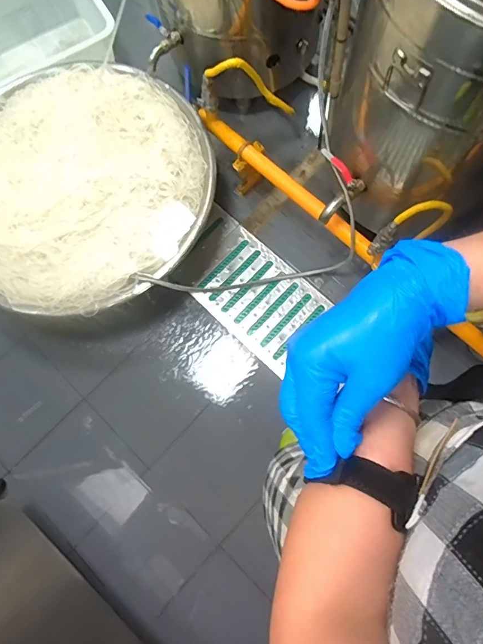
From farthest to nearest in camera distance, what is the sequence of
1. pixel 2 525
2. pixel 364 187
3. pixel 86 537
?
pixel 86 537
pixel 364 187
pixel 2 525

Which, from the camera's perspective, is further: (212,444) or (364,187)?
(212,444)

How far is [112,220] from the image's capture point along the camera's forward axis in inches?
47.53

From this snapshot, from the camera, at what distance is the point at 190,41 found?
4.290 ft

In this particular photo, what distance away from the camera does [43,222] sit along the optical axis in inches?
47.88

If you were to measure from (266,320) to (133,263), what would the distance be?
0.448 meters

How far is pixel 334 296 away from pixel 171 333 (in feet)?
1.840

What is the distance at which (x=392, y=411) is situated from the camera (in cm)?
29.1

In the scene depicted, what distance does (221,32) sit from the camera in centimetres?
127.3

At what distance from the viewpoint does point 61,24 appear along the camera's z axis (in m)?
1.643

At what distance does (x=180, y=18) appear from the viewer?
4.122 feet

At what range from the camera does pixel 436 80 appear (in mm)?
753

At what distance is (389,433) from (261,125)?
4.984ft

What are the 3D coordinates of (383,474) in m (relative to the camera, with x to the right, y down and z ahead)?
(0.089, 0.096, 0.259)

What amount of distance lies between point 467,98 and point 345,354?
0.805 metres

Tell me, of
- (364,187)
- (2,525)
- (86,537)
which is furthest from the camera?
(86,537)

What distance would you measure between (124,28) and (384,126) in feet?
3.917

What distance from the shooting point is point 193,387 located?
132.4cm

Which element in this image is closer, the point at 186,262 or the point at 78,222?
the point at 78,222

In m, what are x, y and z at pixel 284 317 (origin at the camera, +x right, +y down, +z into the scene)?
(0.141, -0.015, 1.346)

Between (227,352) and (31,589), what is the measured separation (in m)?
0.753

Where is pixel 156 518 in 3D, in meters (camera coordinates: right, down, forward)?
(-0.244, 0.565, 1.211)

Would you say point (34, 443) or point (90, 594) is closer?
point (90, 594)
